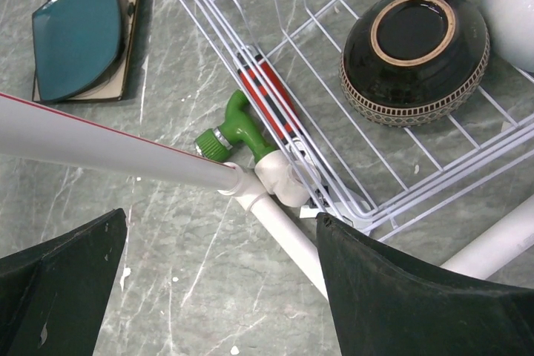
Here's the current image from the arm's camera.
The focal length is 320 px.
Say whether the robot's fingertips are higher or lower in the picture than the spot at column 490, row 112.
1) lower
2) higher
1
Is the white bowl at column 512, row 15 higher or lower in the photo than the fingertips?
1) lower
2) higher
2
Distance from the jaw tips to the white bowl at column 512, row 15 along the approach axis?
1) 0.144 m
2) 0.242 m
1
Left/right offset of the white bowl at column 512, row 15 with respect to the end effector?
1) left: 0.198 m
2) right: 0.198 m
2
